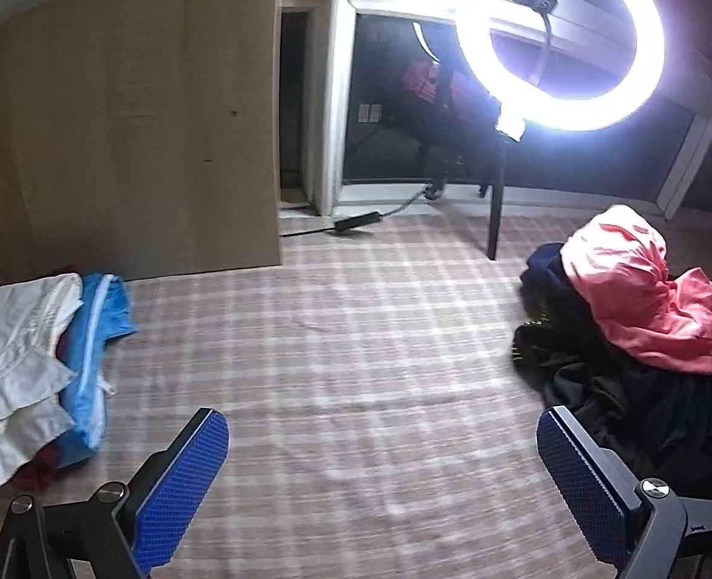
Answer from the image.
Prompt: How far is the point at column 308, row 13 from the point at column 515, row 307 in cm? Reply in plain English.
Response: The actual distance between the point at column 308, row 13 and the point at column 515, row 307 is close to 50.6 cm.

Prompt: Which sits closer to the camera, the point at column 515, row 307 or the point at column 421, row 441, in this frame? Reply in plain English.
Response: Of the point at column 515, row 307 and the point at column 421, row 441, the shallower in depth is the point at column 421, row 441.

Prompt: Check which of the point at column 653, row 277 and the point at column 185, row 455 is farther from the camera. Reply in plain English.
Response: Looking at the point at column 653, row 277 and the point at column 185, row 455, the one further back is the point at column 653, row 277.

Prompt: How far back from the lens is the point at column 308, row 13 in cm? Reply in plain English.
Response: The photo places the point at column 308, row 13 at a depth of 41.6 cm.

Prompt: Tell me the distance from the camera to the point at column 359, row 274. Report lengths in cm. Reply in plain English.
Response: The camera is separated from the point at column 359, row 274 by 51.1 cm.

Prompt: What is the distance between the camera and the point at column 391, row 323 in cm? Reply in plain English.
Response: The estimated depth of the point at column 391, row 323 from the camera is 45.6 cm.

